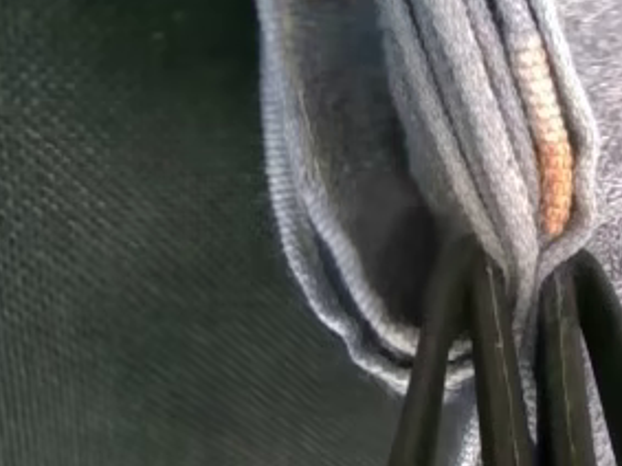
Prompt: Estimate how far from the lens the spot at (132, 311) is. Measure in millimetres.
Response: Approximately 139 millimetres.

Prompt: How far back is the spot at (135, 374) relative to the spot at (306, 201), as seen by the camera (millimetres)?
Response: Approximately 30 millimetres.

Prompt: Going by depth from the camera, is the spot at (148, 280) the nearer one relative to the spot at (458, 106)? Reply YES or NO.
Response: NO.

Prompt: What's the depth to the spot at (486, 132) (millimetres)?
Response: Approximately 103 millimetres.

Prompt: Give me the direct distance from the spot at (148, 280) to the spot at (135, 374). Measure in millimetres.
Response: Approximately 21 millimetres.

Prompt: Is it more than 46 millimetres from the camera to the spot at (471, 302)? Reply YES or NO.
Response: YES.

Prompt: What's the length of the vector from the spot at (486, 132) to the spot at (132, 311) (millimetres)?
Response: Approximately 74 millimetres.

